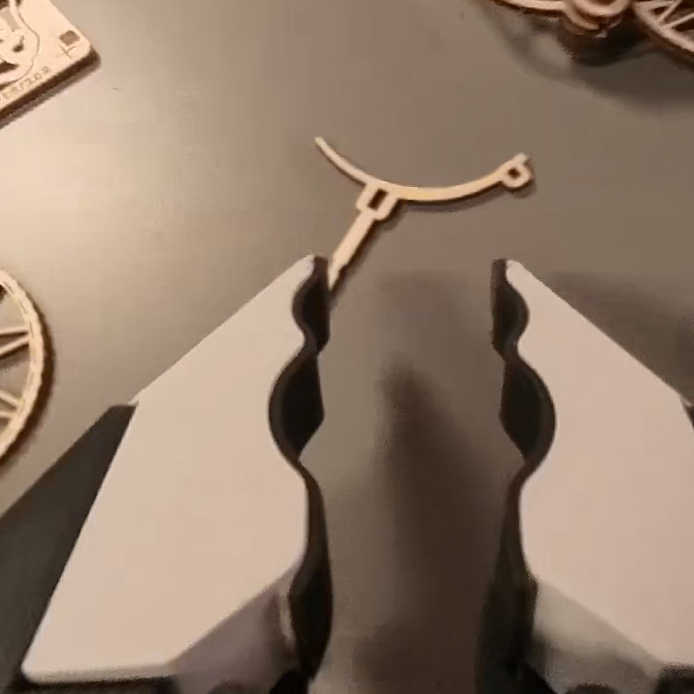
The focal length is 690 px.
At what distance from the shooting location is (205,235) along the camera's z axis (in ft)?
0.603

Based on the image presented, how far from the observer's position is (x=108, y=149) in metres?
0.192

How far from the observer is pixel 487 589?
153 mm

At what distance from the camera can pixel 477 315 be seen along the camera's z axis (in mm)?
174

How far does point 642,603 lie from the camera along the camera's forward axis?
66 millimetres

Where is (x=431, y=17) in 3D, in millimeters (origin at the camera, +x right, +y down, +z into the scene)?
(26, -99, 204)

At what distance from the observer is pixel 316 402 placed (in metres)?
0.116

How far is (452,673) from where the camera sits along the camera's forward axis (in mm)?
148

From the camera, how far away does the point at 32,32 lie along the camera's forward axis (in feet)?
0.663

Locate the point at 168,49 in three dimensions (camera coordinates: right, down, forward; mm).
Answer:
(-50, -85, 203)

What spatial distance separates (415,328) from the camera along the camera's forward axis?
6.83 inches
